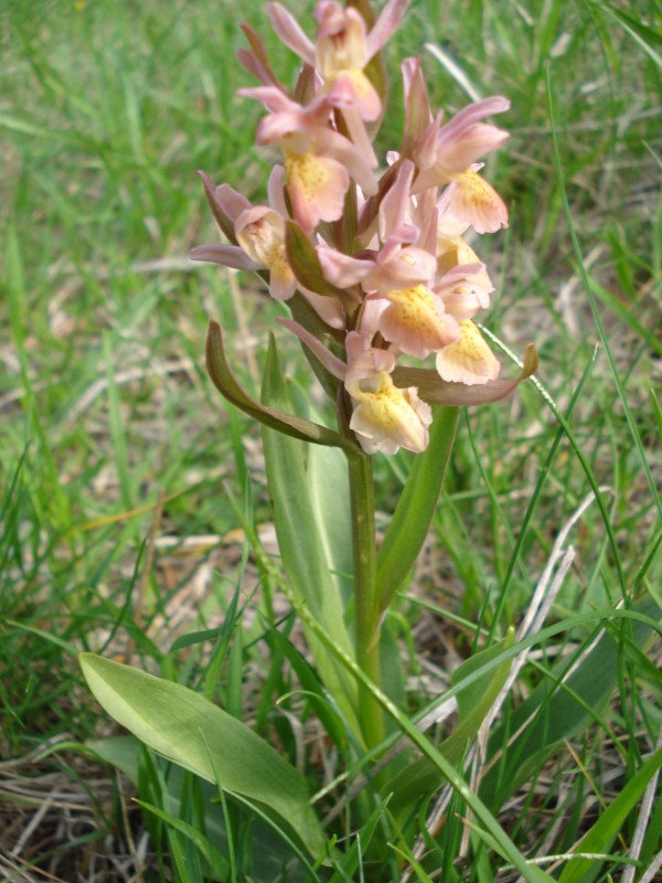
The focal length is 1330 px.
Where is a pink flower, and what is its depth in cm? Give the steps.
Location: (311, 156)
Endpoints: (269, 86), (341, 213)
Apparent size = sqrt((341 - 269)^2 + (213 - 86)^2) = 146 px
Actual size ≈ 3.0 cm
Depth = focal length * actual size / apparent size = 1330 * 3.0 / 146 = 27.3 cm
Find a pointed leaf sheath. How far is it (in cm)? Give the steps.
Location: (205, 742)
Endpoints: (79, 658), (324, 839)
Apparent size = sqrt((324 - 79)^2 + (839 - 658)^2) = 305 px
Actual size ≈ 7.0 cm
Depth = focal length * actual size / apparent size = 1330 * 7.0 / 305 = 30.5 cm
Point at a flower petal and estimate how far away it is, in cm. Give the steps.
Location: (388, 416)
Endpoints: (348, 384), (426, 446)
Apparent size = sqrt((426 - 348)^2 + (446 - 384)^2) = 100 px
Actual size ≈ 2.2 cm
Depth = focal length * actual size / apparent size = 1330 * 2.2 / 100 = 29.3 cm
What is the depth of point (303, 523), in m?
0.335
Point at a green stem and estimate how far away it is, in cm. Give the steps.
Location: (365, 593)
Endpoints: (359, 454), (372, 747)
Apparent size = sqrt((372 - 359)^2 + (747 - 454)^2) = 293 px
Actual size ≈ 7.2 cm
Depth = focal length * actual size / apparent size = 1330 * 7.2 / 293 = 32.7 cm
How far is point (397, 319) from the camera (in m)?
0.287
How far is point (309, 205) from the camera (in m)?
0.277
